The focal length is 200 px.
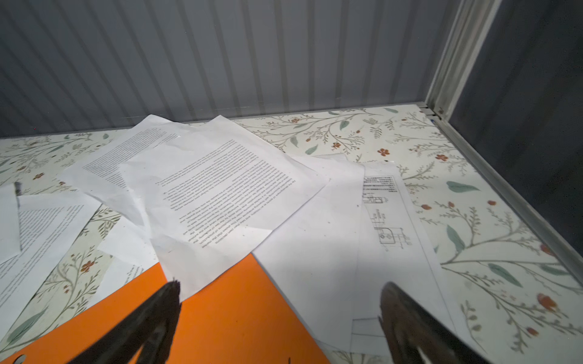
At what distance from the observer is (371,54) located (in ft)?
1.270

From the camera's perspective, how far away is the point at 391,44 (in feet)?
1.229

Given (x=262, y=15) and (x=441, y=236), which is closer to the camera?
(x=441, y=236)

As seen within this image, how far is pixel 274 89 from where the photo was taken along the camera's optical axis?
443 millimetres

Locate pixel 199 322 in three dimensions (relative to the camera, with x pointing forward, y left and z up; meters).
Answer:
(0.177, 0.071, -0.118)

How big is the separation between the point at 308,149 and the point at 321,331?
0.236 meters

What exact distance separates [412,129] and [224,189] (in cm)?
31.5

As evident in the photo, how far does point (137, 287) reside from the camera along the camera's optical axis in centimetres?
20.4

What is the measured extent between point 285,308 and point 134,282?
15.5 cm

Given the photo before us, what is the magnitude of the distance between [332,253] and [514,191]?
0.266 m

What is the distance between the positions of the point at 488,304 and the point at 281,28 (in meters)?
0.437

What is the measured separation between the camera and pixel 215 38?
38.7 centimetres

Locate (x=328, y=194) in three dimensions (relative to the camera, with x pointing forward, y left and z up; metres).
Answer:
(0.261, -0.060, -0.020)

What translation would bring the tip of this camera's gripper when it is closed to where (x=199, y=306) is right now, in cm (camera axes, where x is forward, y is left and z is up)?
(9.3, 7.4, -6.0)

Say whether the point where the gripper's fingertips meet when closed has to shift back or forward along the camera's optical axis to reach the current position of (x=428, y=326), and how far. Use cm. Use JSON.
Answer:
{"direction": "back", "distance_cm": 2.6}

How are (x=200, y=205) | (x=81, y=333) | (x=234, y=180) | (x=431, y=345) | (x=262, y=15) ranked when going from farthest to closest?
(x=262, y=15)
(x=234, y=180)
(x=200, y=205)
(x=81, y=333)
(x=431, y=345)

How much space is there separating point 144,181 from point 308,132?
282 mm

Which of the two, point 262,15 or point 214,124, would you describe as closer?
point 262,15

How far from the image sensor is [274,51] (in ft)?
1.295

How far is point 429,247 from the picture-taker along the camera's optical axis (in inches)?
7.92

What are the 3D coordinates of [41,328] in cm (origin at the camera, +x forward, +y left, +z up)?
(18.5, 21.8, -12.9)

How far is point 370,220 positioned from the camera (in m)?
0.230

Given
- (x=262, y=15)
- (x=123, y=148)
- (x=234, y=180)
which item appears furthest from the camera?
(x=123, y=148)

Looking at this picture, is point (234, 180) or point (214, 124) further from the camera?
point (214, 124)

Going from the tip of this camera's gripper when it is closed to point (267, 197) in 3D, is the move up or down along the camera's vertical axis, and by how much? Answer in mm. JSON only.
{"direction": "up", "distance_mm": 26}

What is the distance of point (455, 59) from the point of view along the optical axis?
367 millimetres

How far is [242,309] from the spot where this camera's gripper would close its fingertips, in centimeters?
11.0
